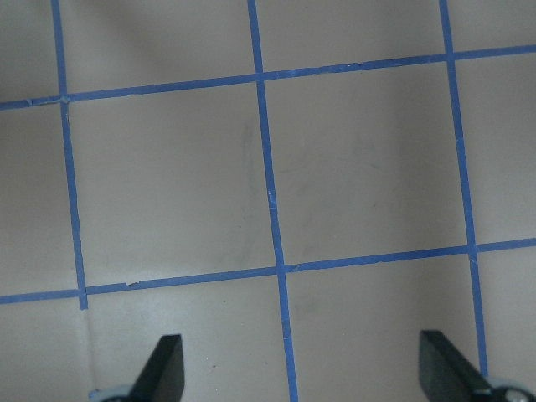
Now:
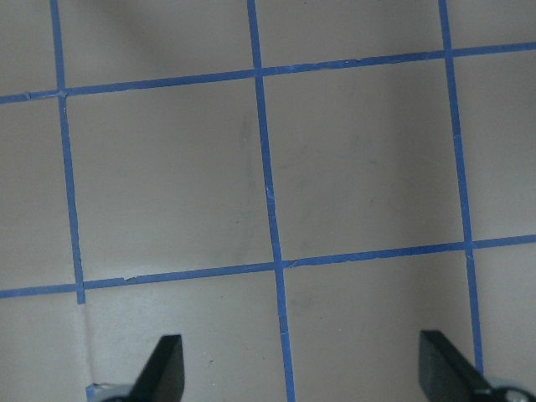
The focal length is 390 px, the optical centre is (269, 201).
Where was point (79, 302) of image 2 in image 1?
[81, 308]
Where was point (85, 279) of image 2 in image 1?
[87, 284]
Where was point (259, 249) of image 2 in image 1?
[261, 254]
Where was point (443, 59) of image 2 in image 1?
[445, 63]
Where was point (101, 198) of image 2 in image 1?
[103, 203]
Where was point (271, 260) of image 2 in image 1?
[274, 264]
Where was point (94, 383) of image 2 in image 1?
[96, 389]
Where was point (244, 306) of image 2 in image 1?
[246, 311]
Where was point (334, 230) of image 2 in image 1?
[337, 234]
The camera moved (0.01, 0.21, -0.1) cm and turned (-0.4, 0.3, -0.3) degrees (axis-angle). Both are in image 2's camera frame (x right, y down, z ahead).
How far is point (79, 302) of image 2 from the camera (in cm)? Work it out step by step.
Match in image 1: (81, 308)
Lens distortion: small
Without the rotation = (81, 308) rotated by (0.4, -0.3, 0.3) degrees = (78, 304)
Shift in y = 304 − 302 = 2 px, too small to triangulate
Depth ≈ 48.0 cm
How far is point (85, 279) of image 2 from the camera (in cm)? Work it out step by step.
Match in image 1: (87, 284)
Lens distortion: small
Without the rotation = (87, 284) rotated by (0.4, -0.3, 0.3) degrees = (84, 280)
Shift in x = 84 − 85 = -1 px, too small to triangulate
Depth ≈ 48.0 cm
